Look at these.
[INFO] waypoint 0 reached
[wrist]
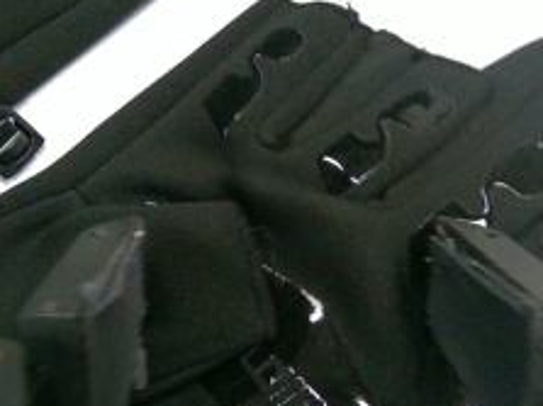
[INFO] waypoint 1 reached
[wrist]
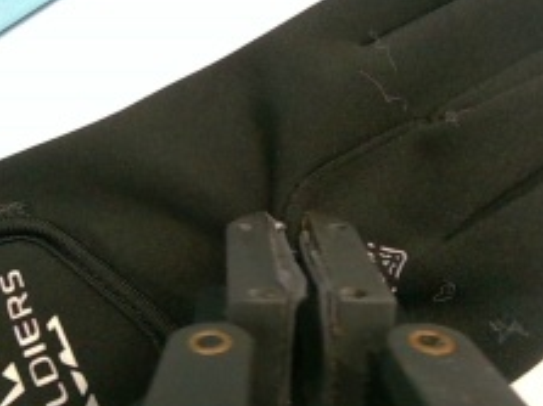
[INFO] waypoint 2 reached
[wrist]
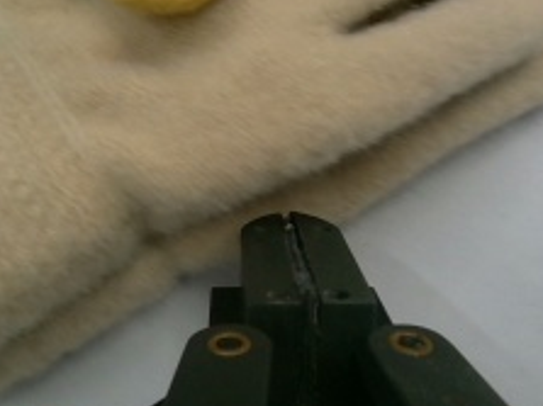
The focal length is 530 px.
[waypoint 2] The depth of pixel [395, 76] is 10.1 cm.
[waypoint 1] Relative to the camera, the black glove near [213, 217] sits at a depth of 10.5 cm.
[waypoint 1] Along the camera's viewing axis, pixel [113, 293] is 9.6 cm out.
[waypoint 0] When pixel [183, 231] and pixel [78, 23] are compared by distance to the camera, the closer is pixel [183, 231].
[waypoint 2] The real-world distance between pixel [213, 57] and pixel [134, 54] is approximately 1.7 cm.
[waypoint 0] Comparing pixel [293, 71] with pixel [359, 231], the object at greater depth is pixel [293, 71].
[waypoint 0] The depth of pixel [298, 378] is 8.6 cm.
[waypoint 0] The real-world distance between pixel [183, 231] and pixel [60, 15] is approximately 7.9 cm.
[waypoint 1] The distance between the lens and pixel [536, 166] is 11.0 cm.
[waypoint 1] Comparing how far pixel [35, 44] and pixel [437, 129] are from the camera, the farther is pixel [35, 44].
